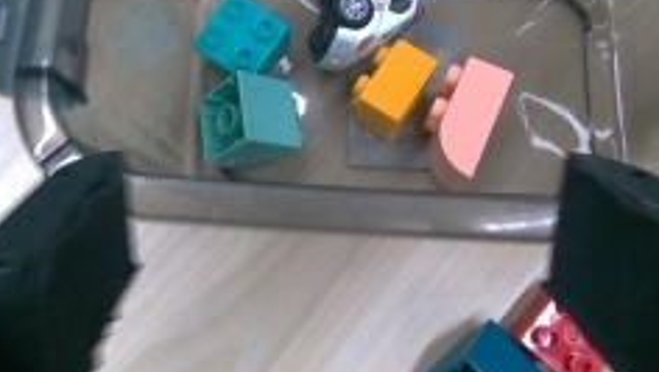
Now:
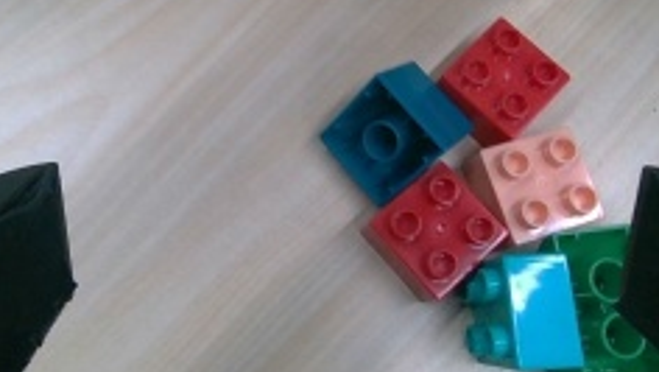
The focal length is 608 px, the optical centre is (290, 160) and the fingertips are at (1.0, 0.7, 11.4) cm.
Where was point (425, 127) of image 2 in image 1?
out of view
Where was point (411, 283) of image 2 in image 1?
out of view
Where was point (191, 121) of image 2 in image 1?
[307, 370]
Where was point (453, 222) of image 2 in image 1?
out of view
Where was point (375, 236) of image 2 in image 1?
out of view
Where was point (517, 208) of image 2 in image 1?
out of view
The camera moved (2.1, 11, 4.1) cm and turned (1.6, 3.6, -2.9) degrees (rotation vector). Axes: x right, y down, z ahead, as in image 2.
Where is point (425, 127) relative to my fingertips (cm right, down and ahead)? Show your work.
In image 1: out of view, so can't triangulate
Depth ≈ 18.4 cm
Right of the camera = (x - centre x) × depth / focal length = (425 - 290) × 18.4 / 608 = 4.1 cm
Down from the camera = (y - centre y) × depth / focal length = (127 - 160) × 18.4 / 608 = -1.0 cm
Offset = (right, down, depth) - fingertips = (4.1, -1.0, 18.4) - (1.0, 0.7, 11.4) = (3.1, -1.7, 7.0) cm
Between the fingers? no
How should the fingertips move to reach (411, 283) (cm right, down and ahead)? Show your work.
In image 1: out of view, so can't triangulate
Depth ≈ 19.4 cm
Right of the camera = (x - centre x) × depth / focal length = (411 - 290) × 19.4 / 608 = 3.9 cm
Down from the camera = (y - centre y) × depth / focal length = (283 - 160) × 19.4 / 608 = 3.9 cm
Offset = (right, down, depth) - fingertips = (3.9, 3.9, 19.4) - (1.0, 0.7, 11.4) = (2.9, 3.2, 8.0) cm
Between the fingers? no
